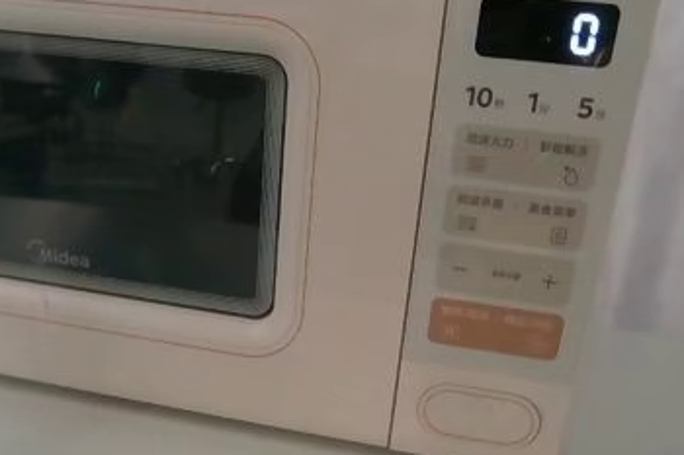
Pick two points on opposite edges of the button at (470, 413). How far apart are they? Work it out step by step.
Physical span ≈ 5.6 cm
Endpoints: (420, 405), (538, 424)
Span in pixels = sqrt((538 - 420)^2 + (424 - 405)^2) = 120 px
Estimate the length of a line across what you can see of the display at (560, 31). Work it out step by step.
Physical span ≈ 5.2 cm
Endpoints: (479, 25), (615, 36)
Span in pixels = sqrt((615 - 479)^2 + (36 - 25)^2) = 136 px
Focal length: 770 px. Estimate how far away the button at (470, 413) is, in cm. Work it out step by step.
Depth = focal length * physical span / span in pixels = 770 * 5.6 / 120 = 35.9 cm
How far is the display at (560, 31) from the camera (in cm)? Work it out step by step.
Depth = focal length * physical span / span in pixels = 770 * 5.2 / 136 = 29.4 cm
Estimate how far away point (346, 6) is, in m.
0.31
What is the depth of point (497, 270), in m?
0.34
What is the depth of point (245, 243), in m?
0.37
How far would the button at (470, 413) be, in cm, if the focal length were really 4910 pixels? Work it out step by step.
Depth = focal length * physical span / span in pixels = 4910 * 5.6 / 120 = 229.1 cm
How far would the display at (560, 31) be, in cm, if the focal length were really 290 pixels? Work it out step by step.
Depth = focal length * physical span / span in pixels = 290 * 5.2 / 136 = 11.1 cm
